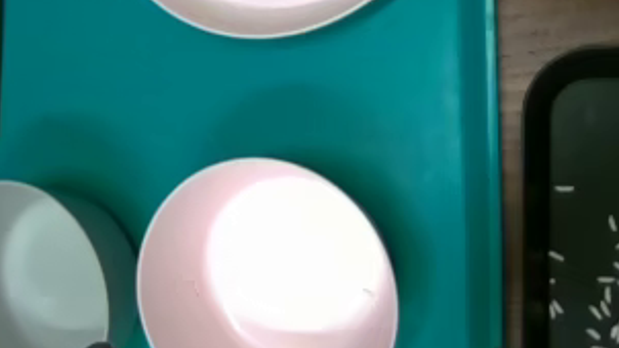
[request] Does the gap between the lens and pixel (117, 107) exceed 0.2 m?
a. No
b. Yes
[reply] b. Yes
[request] Let me know the depth of pixel (187, 35).
a. 0.340 m
b. 0.228 m
c. 0.508 m
[reply] a. 0.340 m
[request] Estimate the distance between the camera and pixel (218, 211).
a. 0.503 m
b. 0.209 m
c. 0.135 m
d. 0.325 m
[reply] d. 0.325 m
[request] I'd like the distance from the camera to pixel (259, 187).
a. 0.160 m
b. 0.319 m
[reply] b. 0.319 m
[request] what is distance of pixel (353, 136) to the camera
a. 1.060 m
b. 1.945 m
c. 0.578 m
d. 0.315 m
[reply] d. 0.315 m
